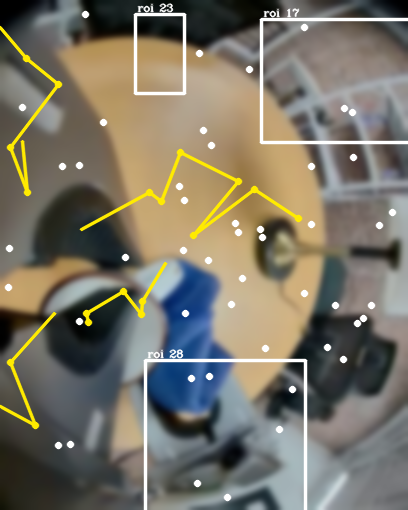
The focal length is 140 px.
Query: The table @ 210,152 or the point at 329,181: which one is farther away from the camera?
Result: point at 329,181
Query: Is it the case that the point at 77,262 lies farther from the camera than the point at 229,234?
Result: no
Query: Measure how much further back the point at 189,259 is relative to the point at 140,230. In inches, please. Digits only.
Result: 1.2
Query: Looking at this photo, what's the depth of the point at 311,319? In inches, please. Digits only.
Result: 28.2
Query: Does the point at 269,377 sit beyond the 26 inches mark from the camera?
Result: no
